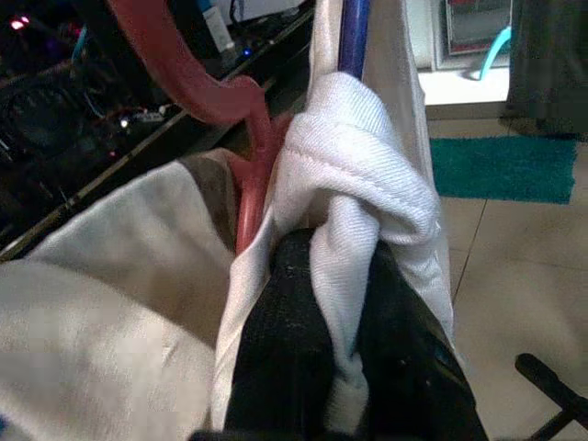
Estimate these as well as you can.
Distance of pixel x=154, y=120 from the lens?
Its depth is about 0.697m.
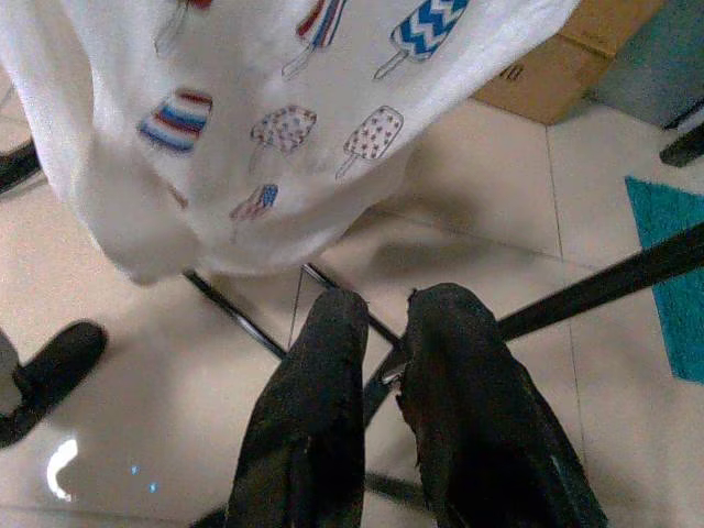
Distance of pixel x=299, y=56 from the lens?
Its depth is about 0.259m.
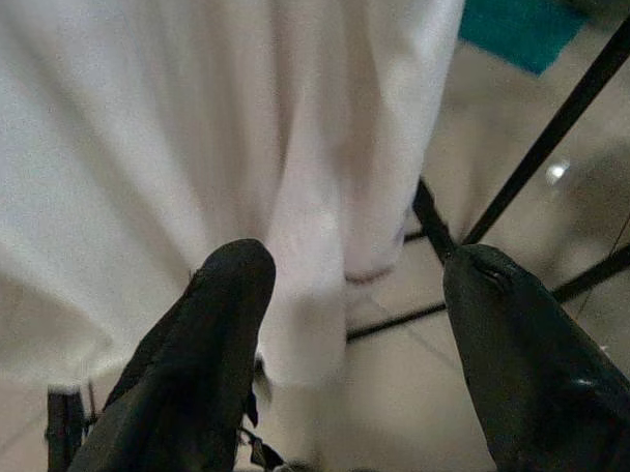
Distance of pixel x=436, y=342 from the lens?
Its depth is about 0.684m.
